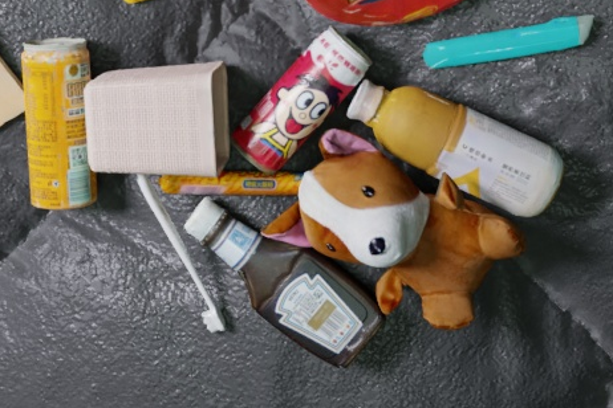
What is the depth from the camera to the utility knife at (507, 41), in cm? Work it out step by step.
Edges: (423, 59), (592, 26)
True size across the line of sight: about 15.1 cm
Apparent size = sqrt((592 - 423)^2 + (59 - 26)^2) = 172 px
Focal length: about 1220 px
Distance = focal length * true size / apparent size = 1220 * 15.1 / 172 = 107.1 cm
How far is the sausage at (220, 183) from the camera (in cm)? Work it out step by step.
Edges: (158, 183), (299, 183)
True size across the line of sight: about 12.6 cm
Apparent size = 299 - 158 = 141 px
Distance = focal length * true size / apparent size = 1220 * 12.6 / 141 = 109.0 cm
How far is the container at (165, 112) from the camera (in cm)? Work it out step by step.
Edges: (85, 118), (228, 118)
True size across the line of sight: about 12.3 cm
Apparent size = 228 - 85 = 143 px
Distance = focal length * true size / apparent size = 1220 * 12.3 / 143 = 104.9 cm
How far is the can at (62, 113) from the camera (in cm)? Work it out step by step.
Edges: (54, 38), (65, 209)
True size across the line of sight: about 15.0 cm
Apparent size = sqrt((65 - 54)^2 + (209 - 38)^2) = 171 px
Distance = focal length * true size / apparent size = 1220 * 15.0 / 171 = 107.0 cm
